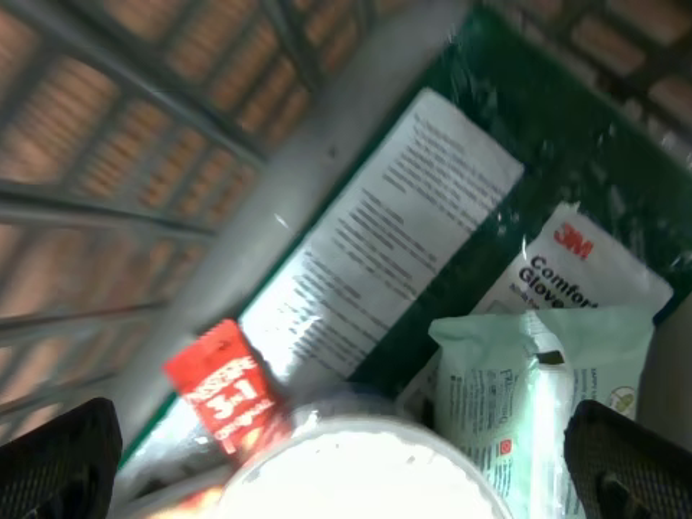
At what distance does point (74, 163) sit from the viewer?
0.095 m

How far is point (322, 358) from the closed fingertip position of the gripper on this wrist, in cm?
9.7

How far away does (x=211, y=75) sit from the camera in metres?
0.116

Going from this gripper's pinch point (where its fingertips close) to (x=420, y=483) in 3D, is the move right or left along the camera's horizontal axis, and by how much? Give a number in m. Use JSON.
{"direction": "right", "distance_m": 0.020}

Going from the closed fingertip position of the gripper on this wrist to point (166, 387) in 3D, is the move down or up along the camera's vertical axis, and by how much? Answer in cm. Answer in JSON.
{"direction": "down", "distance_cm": 2.1}

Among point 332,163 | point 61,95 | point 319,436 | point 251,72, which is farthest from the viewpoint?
point 332,163

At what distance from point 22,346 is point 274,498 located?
7.7 centimetres

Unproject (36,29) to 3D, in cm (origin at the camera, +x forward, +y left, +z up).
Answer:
(6.8, 4.6, 3.4)

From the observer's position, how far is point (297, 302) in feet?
0.630

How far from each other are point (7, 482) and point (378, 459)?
0.243ft

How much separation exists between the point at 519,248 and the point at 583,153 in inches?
1.76

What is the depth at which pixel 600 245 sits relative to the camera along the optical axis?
0.607 feet

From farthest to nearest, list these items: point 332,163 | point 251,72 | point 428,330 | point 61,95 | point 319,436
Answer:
point 332,163 → point 428,330 → point 251,72 → point 319,436 → point 61,95

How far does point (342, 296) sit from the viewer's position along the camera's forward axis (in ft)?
0.625

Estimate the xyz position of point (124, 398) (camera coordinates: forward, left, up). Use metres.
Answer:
(0.199, 0.095, -0.060)

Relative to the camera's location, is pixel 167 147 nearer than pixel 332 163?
Yes

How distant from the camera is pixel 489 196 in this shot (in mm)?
185

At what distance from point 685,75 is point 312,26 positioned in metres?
0.129

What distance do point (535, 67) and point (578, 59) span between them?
0.054 ft

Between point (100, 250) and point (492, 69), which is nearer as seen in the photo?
point (100, 250)

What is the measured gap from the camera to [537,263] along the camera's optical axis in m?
0.185

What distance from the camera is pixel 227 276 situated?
0.641 ft

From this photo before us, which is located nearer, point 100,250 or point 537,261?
point 100,250

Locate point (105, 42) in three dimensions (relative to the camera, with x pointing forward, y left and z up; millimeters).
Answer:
(82, 43, 38)

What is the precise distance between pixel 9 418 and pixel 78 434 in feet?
0.273

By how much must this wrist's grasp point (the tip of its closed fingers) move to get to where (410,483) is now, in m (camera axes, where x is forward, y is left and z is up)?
(0.016, -0.018, -0.020)

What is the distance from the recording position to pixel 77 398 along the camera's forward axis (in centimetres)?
17.6
